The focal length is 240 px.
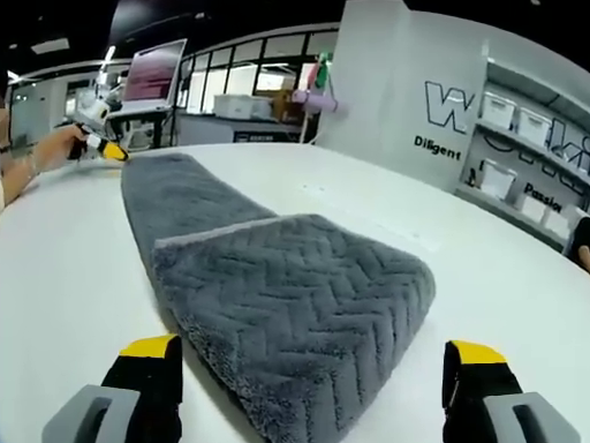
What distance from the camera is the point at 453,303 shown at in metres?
0.213

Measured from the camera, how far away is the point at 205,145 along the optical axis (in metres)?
0.756

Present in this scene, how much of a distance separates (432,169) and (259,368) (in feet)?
8.753

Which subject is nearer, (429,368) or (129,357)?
(129,357)

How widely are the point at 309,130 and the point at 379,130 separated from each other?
0.826 meters

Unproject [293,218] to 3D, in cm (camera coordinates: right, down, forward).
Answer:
(-0.2, -0.3, 24.7)

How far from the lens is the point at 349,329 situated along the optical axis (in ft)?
0.405

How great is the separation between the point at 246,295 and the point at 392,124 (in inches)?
106.21

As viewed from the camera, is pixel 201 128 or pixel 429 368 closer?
pixel 429 368

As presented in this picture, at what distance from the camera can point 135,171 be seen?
372 millimetres

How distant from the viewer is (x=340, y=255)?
0.651 feet

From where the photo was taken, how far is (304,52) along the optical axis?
332.5cm

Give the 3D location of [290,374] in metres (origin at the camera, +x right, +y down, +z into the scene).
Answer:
(-0.003, 0.069, 0.095)

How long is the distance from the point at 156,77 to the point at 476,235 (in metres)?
1.070

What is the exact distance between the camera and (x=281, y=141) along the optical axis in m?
2.631

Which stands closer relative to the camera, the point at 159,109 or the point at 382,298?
the point at 382,298

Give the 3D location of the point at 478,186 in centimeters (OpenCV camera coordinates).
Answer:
(157.1, -32.3, 165.1)

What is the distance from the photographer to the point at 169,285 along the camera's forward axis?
14.5 centimetres

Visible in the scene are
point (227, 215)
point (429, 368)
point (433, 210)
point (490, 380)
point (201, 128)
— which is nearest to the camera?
point (490, 380)

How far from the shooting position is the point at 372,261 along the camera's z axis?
0.616 feet

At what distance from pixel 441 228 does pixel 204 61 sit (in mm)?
6450

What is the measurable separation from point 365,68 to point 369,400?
115.89 inches

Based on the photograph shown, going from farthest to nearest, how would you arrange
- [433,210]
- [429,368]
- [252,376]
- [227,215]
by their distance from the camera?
[433,210] → [227,215] → [429,368] → [252,376]
